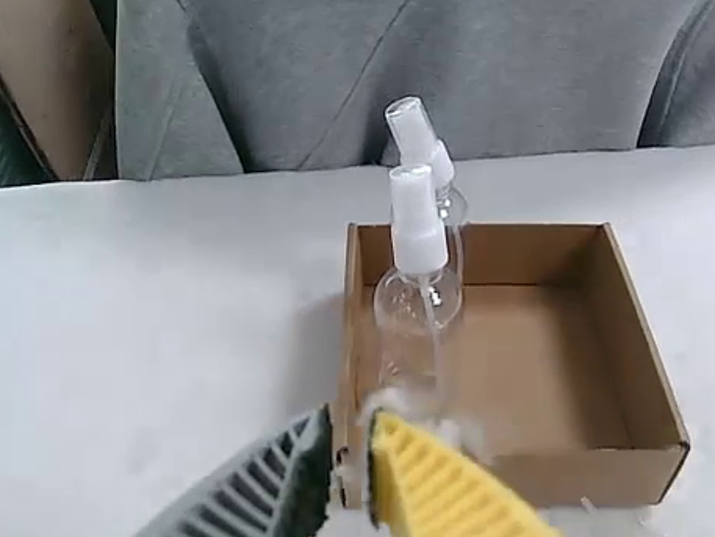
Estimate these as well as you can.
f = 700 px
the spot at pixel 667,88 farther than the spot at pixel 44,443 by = 19 cm
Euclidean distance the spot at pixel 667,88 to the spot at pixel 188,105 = 41 cm
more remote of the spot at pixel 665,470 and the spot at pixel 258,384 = the spot at pixel 258,384
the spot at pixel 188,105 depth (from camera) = 61 cm
